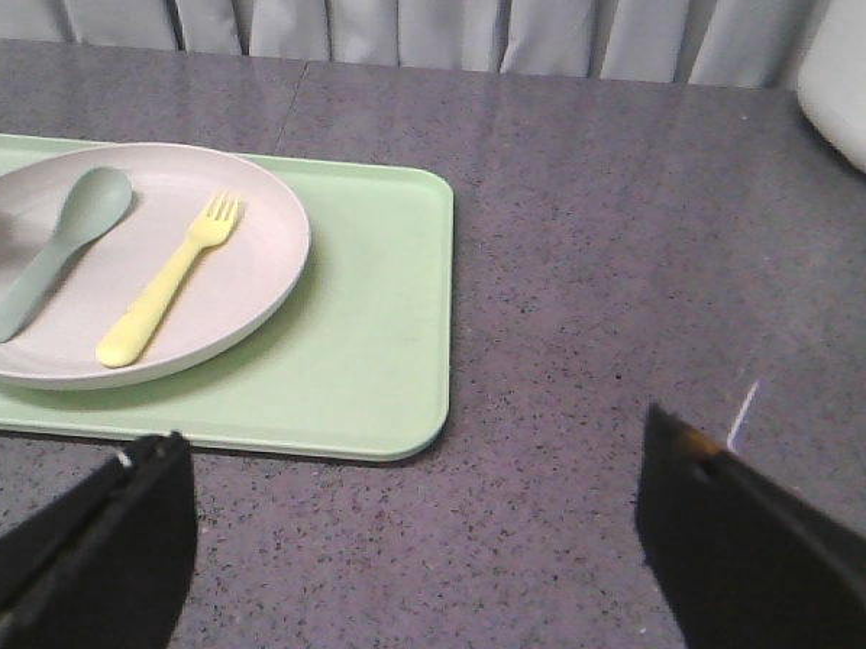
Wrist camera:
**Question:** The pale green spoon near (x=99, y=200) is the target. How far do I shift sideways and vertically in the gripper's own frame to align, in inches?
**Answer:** left by 8.2 and down by 1.8

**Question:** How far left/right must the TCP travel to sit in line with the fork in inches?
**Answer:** left by 6.0

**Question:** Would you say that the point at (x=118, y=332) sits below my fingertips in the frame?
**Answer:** no

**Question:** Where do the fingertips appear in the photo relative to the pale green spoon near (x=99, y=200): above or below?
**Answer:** below

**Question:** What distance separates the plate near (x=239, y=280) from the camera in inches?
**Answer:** 17.4

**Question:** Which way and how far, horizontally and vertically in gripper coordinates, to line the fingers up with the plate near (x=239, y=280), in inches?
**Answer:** left by 4.1 and down by 3.2

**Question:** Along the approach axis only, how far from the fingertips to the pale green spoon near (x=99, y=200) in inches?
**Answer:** 14.9

